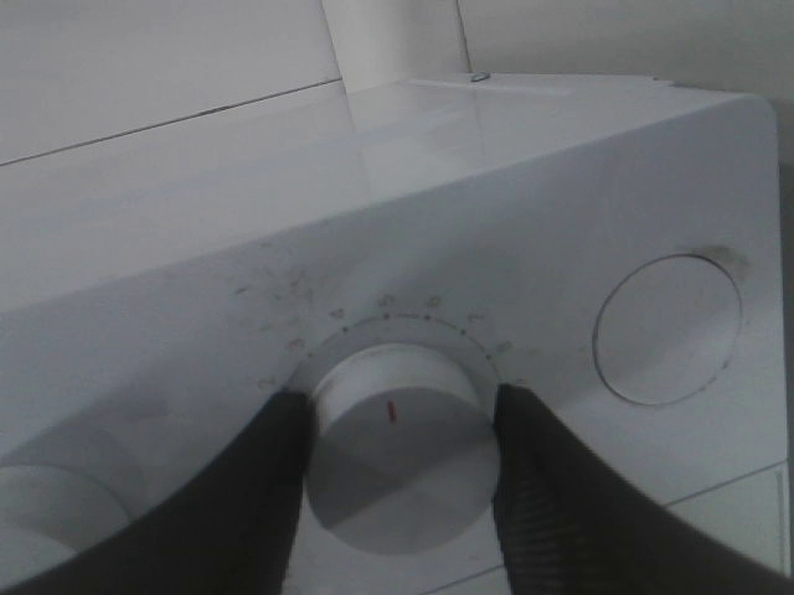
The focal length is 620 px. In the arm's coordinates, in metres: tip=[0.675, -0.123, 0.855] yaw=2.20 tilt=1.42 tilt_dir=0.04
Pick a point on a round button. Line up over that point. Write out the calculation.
Round button: pixel (668, 329)
Where the gripper would land: (397, 433)
Gap right in the image ≈ -0.006 m, after correcting for the viewing angle (in raw pixels, the point is right of the landing spot)
Gap up in the image ≈ -0.008 m, after correcting for the viewing angle (in raw pixels, the point is above the landing spot)
Image right, in the arm's axes = (cos(yaw), sin(yaw)) = (cos(2.20), sin(2.20)) = (-0.589, 0.808)
Image up, in the arm's axes = (-sin(yaw), cos(yaw)) = (-0.808, -0.589)
Move = gap right * image right + gap up * image up = -0.006 * (-0.589, 0.808) + (-0.008) * (-0.808, -0.589) = (0.010, 0.000) m
New position = tip + move = (0.675, -0.123) + (0.010, 0.000) = (0.685, -0.123) m
Distance to move = sqrt(0.010^2 + 0.000^2) = 0.010 m
Lined up to begin with (within 0.02 m)? 0.010 < 0.02, so yes
